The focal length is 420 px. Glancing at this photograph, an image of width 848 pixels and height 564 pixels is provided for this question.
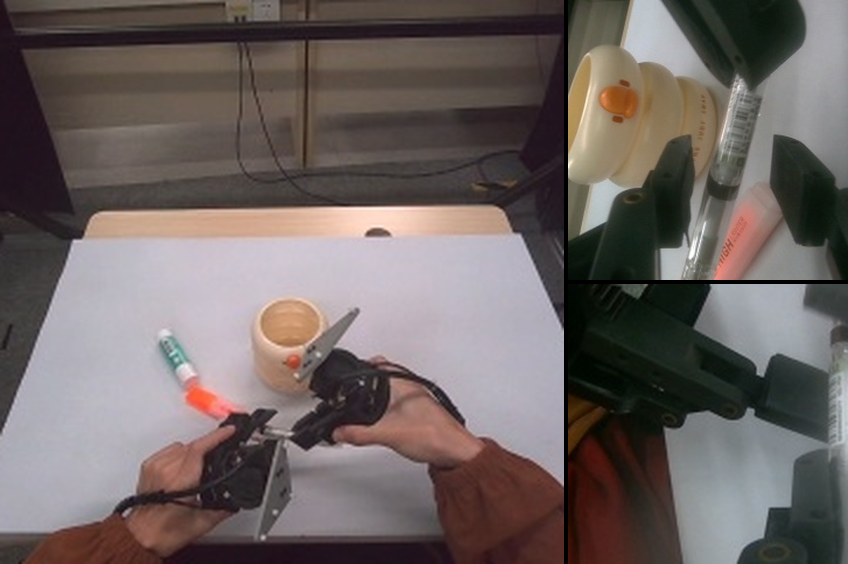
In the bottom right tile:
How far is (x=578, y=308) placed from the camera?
127mm

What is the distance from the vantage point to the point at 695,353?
0.14m

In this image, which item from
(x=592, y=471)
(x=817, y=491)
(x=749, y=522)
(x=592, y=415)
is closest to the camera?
(x=817, y=491)

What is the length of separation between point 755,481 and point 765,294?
0.10 metres

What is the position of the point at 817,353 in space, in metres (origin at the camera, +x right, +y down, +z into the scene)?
(0.052, -0.034, 0.196)

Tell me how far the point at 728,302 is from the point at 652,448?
5.98 inches

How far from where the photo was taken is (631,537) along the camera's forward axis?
0.976 ft

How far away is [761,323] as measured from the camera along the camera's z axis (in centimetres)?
21.6

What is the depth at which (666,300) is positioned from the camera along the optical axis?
155 mm

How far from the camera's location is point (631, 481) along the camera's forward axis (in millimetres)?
328

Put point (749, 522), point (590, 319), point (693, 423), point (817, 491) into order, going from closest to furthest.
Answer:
point (817, 491), point (590, 319), point (749, 522), point (693, 423)

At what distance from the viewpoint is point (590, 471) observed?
0.33 metres

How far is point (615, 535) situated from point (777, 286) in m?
0.19

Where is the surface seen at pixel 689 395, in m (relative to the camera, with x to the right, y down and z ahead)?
(-0.005, -0.008, 0.136)

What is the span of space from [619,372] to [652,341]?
0.02m

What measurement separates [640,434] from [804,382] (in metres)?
0.24

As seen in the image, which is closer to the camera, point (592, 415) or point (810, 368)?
point (810, 368)

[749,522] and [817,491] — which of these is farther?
[749,522]

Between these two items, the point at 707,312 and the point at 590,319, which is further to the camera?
the point at 707,312

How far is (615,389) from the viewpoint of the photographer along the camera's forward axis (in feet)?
0.47

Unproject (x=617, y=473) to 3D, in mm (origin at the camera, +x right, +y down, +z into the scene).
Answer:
(-63, 37, 331)

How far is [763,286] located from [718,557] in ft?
0.45

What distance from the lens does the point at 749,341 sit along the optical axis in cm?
21.6
